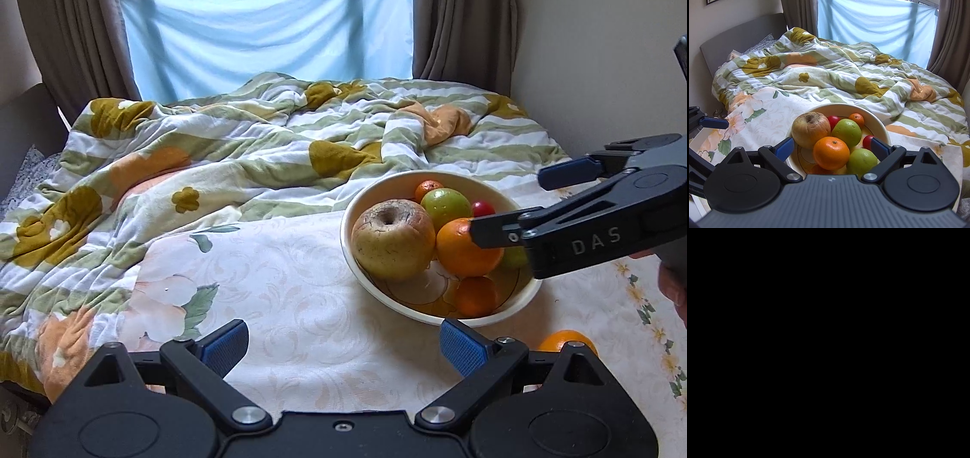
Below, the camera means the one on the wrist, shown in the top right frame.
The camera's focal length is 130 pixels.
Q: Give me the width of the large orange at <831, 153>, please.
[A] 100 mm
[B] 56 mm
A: B
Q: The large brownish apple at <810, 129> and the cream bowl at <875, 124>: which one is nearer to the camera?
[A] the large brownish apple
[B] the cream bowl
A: A
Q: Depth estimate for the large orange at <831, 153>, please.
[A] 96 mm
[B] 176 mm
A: B
